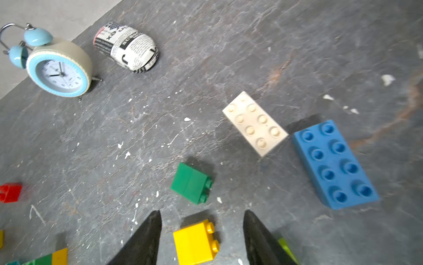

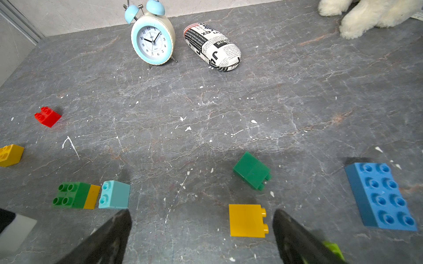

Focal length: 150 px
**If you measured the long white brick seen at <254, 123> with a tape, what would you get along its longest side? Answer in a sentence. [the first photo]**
Lengthwise, the long white brick seen at <254, 123> comes in at around 6.3 centimetres.

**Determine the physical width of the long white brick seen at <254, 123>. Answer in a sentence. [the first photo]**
Measured across, the long white brick seen at <254, 123> comes to 3.3 centimetres.

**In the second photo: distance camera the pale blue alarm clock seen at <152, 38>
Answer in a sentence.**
The pale blue alarm clock seen at <152, 38> has a depth from the camera of 29.7 centimetres.

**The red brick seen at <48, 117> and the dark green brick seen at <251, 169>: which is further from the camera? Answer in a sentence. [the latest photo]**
Between the red brick seen at <48, 117> and the dark green brick seen at <251, 169>, the greater distance from the camera belongs to the red brick.

